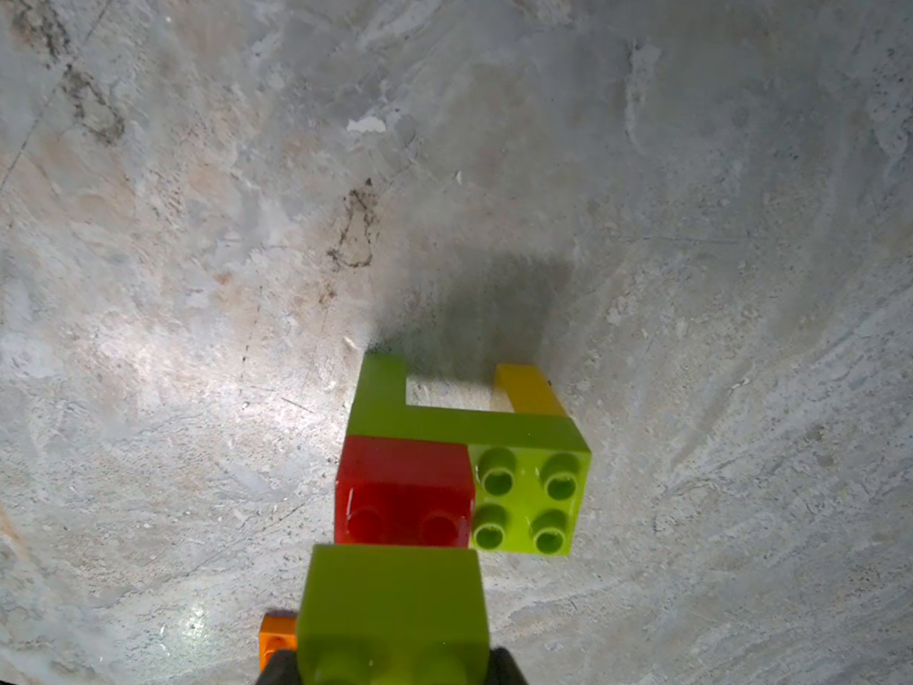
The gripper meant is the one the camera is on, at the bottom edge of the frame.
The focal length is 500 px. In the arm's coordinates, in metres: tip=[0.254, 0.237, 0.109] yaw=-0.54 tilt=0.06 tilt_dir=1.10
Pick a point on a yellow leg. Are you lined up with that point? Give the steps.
Yellow leg: at (525, 390)
Where the gripper would land: (386, 676)
Gap right in the image: about 0.045 m
Gap up in the image: about 0.021 m
Image right, in the arm's axes = (cos(yaw), sin(yaw)) = (cos(-0.54), sin(-0.54)) = (0.858, -0.514)
Image up, in the arm's axes = (-sin(yaw), cos(yaw)) = (0.514, 0.858)
Move = gap right * image right + gap up * image up = 0.045 * (0.858, -0.514) + 0.021 * (0.514, 0.858) = (0.049, -0.005) m
Target = tip + move = (0.254, 0.237) + (0.049, -0.005) = (0.303, 0.232) m
Length of the move = sqrt(0.049^2 + (-0.005)^2) = 0.049 m
Lined up (within 0.02 m)? 0.049 >= 0.02, so no
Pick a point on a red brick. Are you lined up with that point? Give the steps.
Red brick: at (400, 483)
Where the gripper would land: (386, 676)
Gap right in the image: about 0.002 m
Gap up in the image: about 0.023 m
Image right, in the arm's axes = (cos(yaw), sin(yaw)) = (cos(-0.54), sin(-0.54)) = (0.858, -0.514)
Image up, in the arm's axes = (-sin(yaw), cos(yaw)) = (0.514, 0.858)
Move = gap right * image right + gap up * image up = 0.002 * (0.858, -0.514) + 0.023 * (0.514, 0.858) = (0.014, 0.019) m
Target = tip + move = (0.254, 0.237) + (0.014, 0.019) = (0.268, 0.256) m
Length of the move = sqrt(0.014^2 + 0.019^2) = 0.024 m
Lined up (within 0.02 m)? 0.024 >= 0.02, so no
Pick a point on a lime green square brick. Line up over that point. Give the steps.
Lime green square brick: at (394, 599)
Where the gripper would land: (386, 676)
Gap right in the image: about 0.002 m
Gap up in the image: about 0.021 m
Image right, in the arm's axes = (cos(yaw), sin(yaw)) = (cos(-0.54), sin(-0.54)) = (0.858, -0.514)
Image up, in the arm's axes = (-sin(yaw), cos(yaw)) = (0.514, 0.858)
Move = gap right * image right + gap up * image up = 0.002 * (0.858, -0.514) + 0.021 * (0.514, 0.858) = (0.013, 0.017) m
Target = tip + move = (0.254, 0.237) + (0.013, 0.017) = (0.267, 0.254) m
Length of the move = sqrt(0.013^2 + 0.017^2) = 0.021 m
Lined up already (within 0.02 m)? 0.021 >= 0.02, so no
